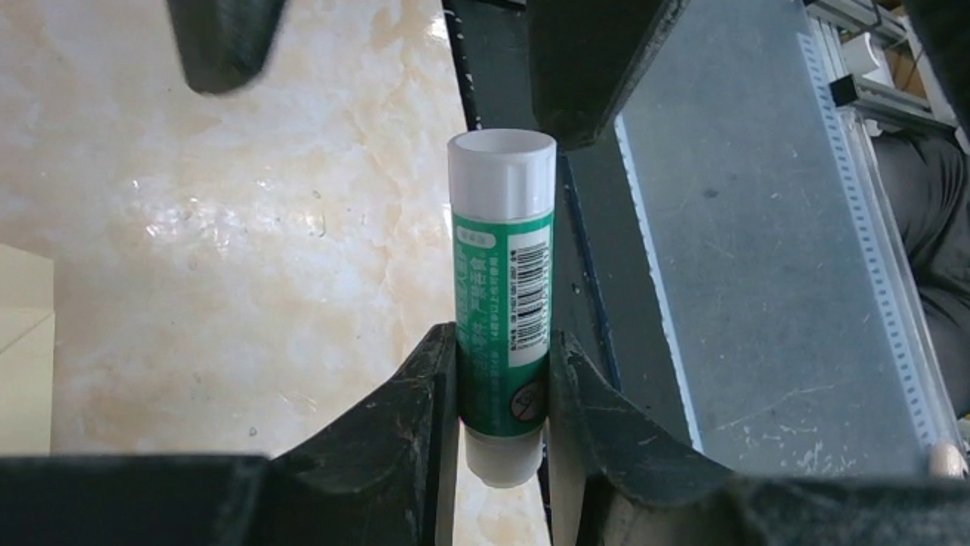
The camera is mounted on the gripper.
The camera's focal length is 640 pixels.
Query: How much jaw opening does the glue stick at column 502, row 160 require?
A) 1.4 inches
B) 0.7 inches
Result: B
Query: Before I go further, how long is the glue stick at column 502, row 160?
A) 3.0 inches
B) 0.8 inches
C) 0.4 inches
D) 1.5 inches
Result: A
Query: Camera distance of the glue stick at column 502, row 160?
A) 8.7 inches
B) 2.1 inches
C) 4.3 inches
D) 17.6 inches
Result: C
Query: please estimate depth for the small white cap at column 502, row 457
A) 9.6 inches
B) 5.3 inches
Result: B
